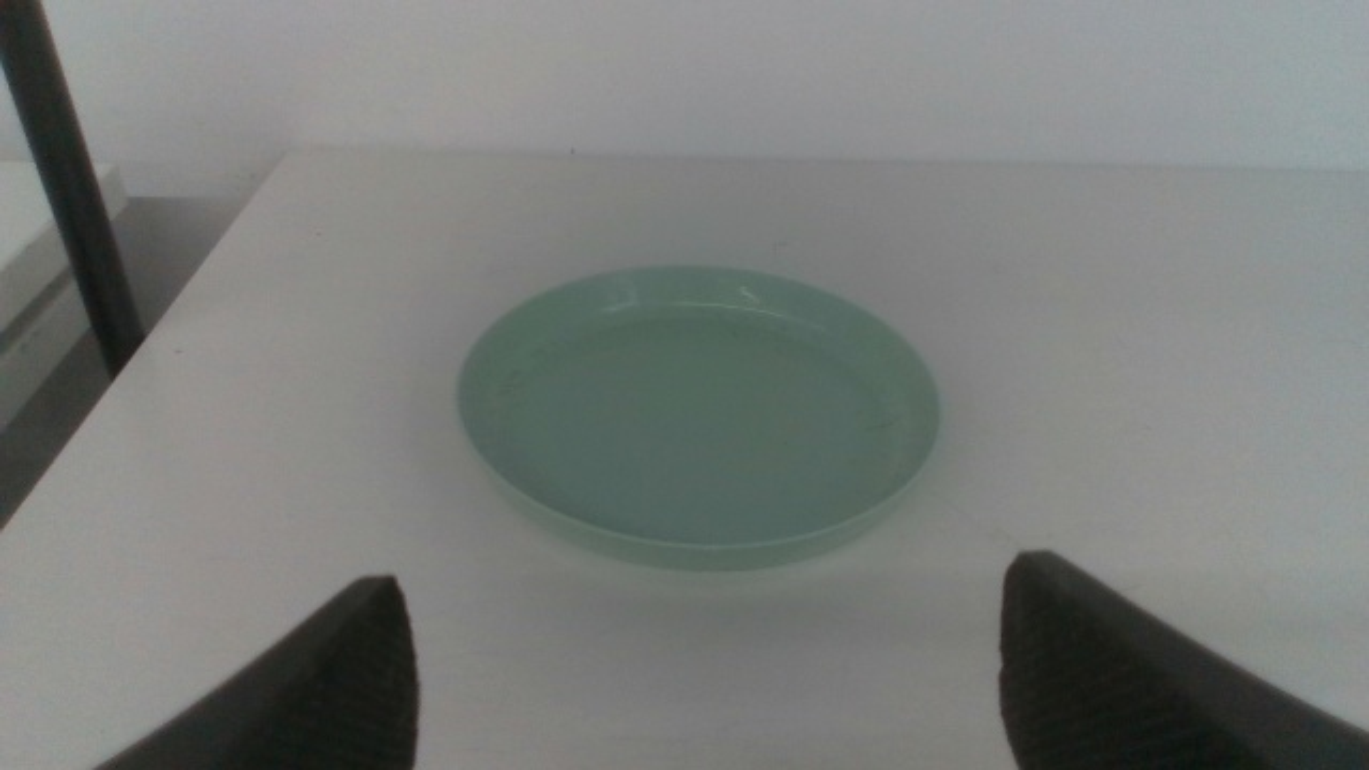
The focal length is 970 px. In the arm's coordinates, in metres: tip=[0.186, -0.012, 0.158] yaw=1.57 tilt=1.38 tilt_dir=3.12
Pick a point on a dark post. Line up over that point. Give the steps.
Dark post: at (63, 182)
Spot straight below the gripper: below the picture
Offset right in the picture ≈ -0.231 m
Offset up in the picture ≈ 0.268 m
Picture right, in the arm's axes = (cos(yaw), sin(yaw)) = (cos(1.57), sin(1.57)) = (0.001, 1.000)
Picture up, in the arm's axes = (-sin(yaw), cos(yaw)) = (-1.000, 0.001)
Move = offset right × picture right + offset up × picture up = -0.231 × (0.001, 1.000) + 0.268 × (-1.000, 0.001) = (-0.268, -0.231) m
Target = tip + move = (0.186, -0.012) + (-0.268, -0.231) = (-0.082, -0.243) m
Length of the move = √((-0.268)² + (-0.231)²) = 0.354 m
Lined up before moving (within 0.02 m)? 0.354 ≥ 0.02, so no
